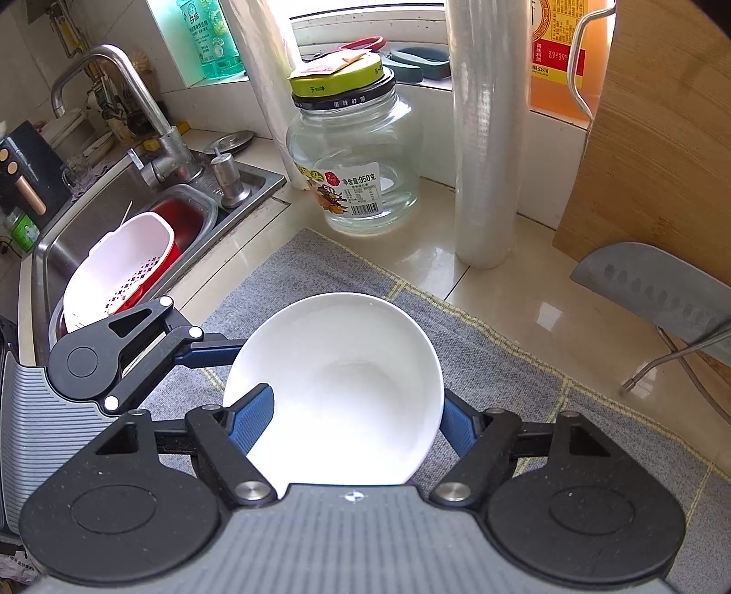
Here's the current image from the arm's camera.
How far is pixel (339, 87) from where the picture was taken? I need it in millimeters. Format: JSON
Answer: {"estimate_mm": 197}
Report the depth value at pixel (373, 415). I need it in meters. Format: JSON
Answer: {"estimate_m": 0.153}
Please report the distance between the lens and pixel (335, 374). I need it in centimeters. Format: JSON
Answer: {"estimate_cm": 16.7}
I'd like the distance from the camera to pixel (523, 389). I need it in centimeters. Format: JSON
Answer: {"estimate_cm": 19.6}
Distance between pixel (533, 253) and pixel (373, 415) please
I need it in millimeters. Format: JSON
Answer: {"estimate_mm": 199}
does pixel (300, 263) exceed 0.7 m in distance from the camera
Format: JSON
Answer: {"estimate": false}
